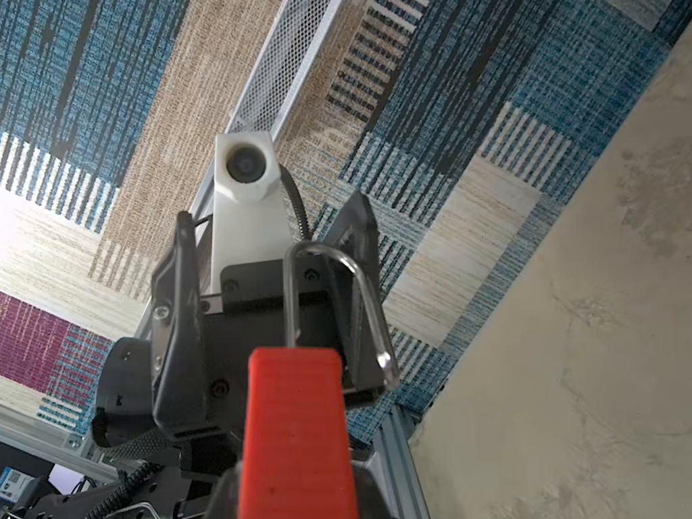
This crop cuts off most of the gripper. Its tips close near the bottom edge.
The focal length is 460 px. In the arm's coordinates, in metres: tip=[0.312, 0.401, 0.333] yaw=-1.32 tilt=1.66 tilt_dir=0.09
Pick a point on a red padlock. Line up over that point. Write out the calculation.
Red padlock: at (297, 470)
Spot straight below the gripper: right of the picture
Gap right in the picture ≈ 0.015 m, after correcting for the viewing angle (in raw pixels, the point is left of the landing spot)
Gap up in the picture ≈ -0.010 m
Picture right, in the arm's axes = (cos(yaw), sin(yaw)) = (cos(-1.32), sin(-1.32)) = (0.248, -0.969)
Picture up, in the arm's axes = (-sin(yaw), cos(yaw)) = (0.969, 0.248)
Move = gap right * picture right + gap up * picture up = 0.015 * (0.248, -0.969) + (-0.010) * (0.969, 0.248) = (-0.006, -0.017) m
Goal = tip + move = (0.312, 0.401) + (-0.006, -0.017) = (0.306, 0.384) m
Length of the move = sqrt((-0.006)^2 + (-0.017)^2) = 0.018 m
Lined up already (within 0.02 m)? 0.018 < 0.02, so yes
